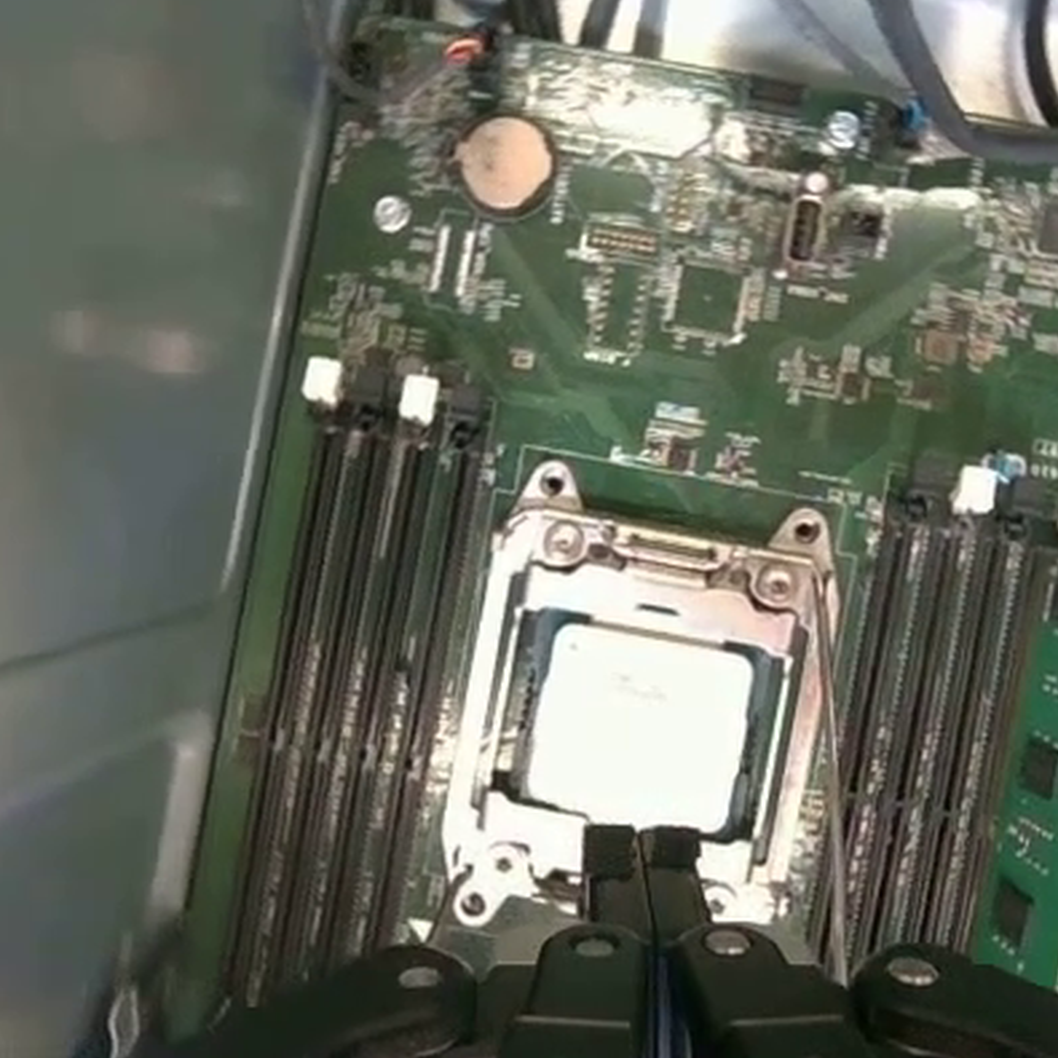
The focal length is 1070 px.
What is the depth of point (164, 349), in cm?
18.1
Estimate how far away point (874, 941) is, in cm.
22.6
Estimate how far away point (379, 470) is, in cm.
23.2
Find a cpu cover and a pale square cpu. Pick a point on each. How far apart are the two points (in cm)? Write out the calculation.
Cpu cover: at (657, 566), depth ≈ 22.7 cm
Pale square cpu: at (641, 716), depth ≈ 22.4 cm
Offset across the image ≈ 3.1 cm
Depth offset = 22.7 - 22.4 = 0.3 cm
Total distance = √(offset across the image² + depth offset²) = √(3.1² + 0.3²) = 3.1 cm
